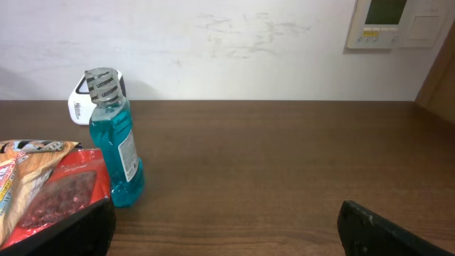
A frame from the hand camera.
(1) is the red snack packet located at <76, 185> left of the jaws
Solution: Yes.
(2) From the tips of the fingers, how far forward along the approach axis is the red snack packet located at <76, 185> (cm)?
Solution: Around 15.8 cm.
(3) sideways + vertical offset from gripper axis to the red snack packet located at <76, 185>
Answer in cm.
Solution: Left: 18.9 cm, down: 11.6 cm.
